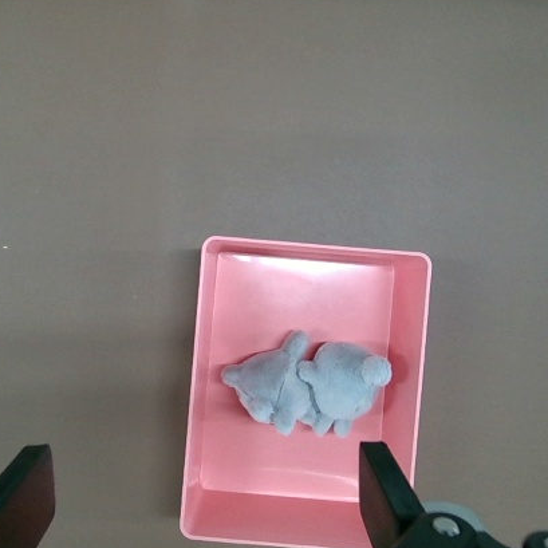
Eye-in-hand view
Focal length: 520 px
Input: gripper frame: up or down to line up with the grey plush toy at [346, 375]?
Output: The gripper should go down.
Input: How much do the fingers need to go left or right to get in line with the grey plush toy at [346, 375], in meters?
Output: It comes to 0.130 meters to the right.
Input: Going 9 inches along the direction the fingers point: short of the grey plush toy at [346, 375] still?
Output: Yes
